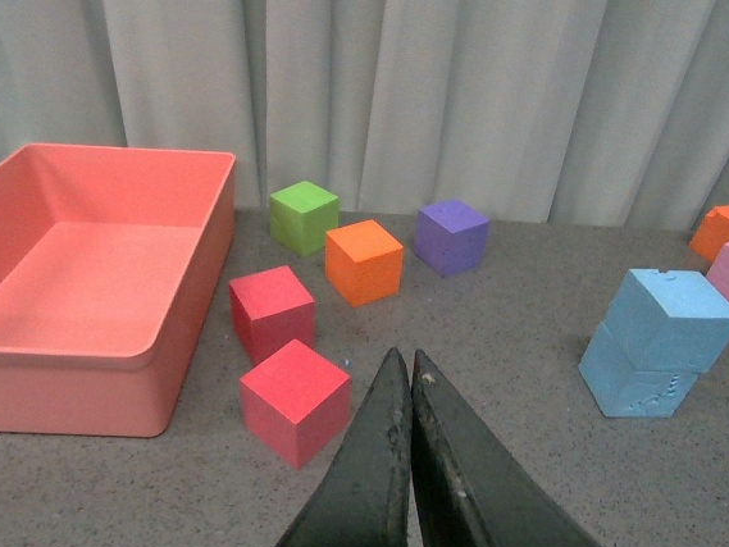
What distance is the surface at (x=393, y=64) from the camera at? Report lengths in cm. Maybe 57.9 cm.
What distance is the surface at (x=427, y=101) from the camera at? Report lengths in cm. Maybe 61.4 cm.
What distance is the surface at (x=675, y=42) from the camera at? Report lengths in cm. Maybe 58.5 cm.
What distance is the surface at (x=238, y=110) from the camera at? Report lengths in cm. Maybe 62.5 cm.
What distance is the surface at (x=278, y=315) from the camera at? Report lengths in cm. Maybe 44.0 cm.
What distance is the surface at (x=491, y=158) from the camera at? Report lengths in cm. Maybe 67.3 cm.
